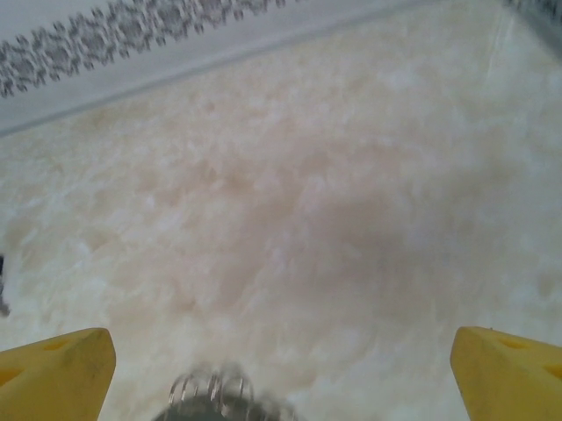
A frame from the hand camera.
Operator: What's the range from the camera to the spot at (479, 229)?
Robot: About 26.8 cm
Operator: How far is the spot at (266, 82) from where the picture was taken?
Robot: About 44.2 cm
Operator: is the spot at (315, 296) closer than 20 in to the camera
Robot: Yes
